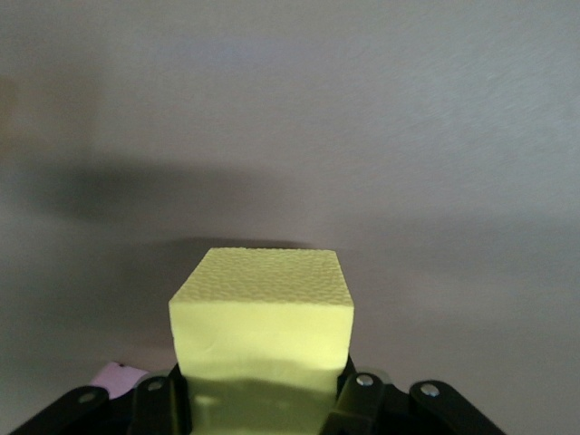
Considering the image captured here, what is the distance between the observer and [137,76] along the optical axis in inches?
7.41

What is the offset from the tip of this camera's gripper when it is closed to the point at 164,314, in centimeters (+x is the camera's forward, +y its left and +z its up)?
(5.2, 6.8, 0.0)

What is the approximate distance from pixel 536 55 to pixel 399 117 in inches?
2.83

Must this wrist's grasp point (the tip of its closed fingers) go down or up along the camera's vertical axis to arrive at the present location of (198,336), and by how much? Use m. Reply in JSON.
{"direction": "up", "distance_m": 0.022}

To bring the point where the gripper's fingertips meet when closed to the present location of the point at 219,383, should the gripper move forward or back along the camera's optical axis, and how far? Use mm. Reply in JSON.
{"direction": "back", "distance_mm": 46}

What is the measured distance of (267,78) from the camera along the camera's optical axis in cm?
18.4

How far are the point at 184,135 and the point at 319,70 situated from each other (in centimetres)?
8.1

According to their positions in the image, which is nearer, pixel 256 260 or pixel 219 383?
pixel 219 383

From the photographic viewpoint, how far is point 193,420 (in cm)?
12.3

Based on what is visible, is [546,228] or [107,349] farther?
[107,349]

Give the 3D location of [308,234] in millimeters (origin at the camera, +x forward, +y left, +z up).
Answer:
(199, -9, -9)

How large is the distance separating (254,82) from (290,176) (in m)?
0.053

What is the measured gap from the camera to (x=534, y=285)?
0.642 feet

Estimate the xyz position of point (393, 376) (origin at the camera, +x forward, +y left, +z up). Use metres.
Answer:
(0.213, -0.062, -0.096)

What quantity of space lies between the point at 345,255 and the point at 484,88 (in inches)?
4.44

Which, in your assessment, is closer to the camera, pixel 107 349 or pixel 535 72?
pixel 535 72

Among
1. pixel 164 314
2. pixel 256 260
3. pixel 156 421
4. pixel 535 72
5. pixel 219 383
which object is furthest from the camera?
pixel 164 314

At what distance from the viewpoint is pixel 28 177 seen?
0.670ft

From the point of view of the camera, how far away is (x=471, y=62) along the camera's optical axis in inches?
6.91

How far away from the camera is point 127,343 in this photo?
22.2 cm

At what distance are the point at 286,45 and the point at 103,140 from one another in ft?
0.375

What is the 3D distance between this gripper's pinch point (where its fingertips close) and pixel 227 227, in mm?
72

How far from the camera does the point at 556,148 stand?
181 millimetres

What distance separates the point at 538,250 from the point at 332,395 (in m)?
0.149

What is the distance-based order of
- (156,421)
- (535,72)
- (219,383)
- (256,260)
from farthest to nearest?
1. (535,72)
2. (256,260)
3. (219,383)
4. (156,421)

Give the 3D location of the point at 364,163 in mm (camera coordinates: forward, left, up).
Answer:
(189, -39, 30)

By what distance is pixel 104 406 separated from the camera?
0.351 ft
